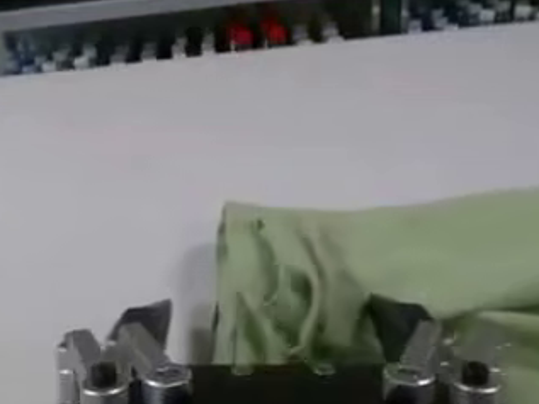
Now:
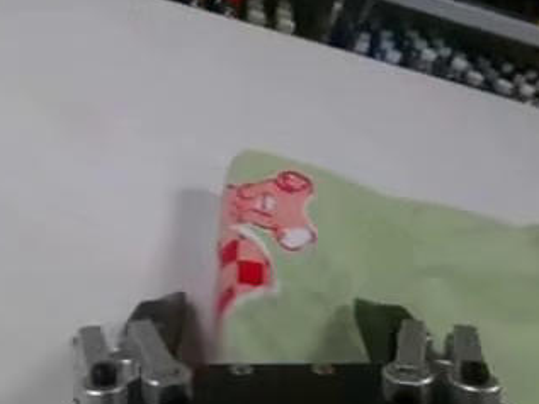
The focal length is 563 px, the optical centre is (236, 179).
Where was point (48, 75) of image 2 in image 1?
[114, 151]
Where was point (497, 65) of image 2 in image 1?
out of view
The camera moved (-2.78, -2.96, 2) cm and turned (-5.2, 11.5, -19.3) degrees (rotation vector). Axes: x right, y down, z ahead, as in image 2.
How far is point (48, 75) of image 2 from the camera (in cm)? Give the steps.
Match in image 1: (114, 151)
Lens distortion: small
Without the rotation = (114, 151) rotated by (5.2, -11.5, 19.3) degrees = (15, 35)
Disparity in y = 35 - 75 = -40 px
Pixels from centre = 35 - 179 = -144 px
Depth = (focal length · move down - pixels from centre · move ahead) / disparity = (563 · (-2.96) - (-144) · 2) / (-40) = (-1666.48 - (-288)) / (-40) = -1378.48 / (-40) = 34.5 cm
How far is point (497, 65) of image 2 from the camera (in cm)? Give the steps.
Match in image 1: out of view, so can't triangulate
Depth by eye ≈ 148.9 cm
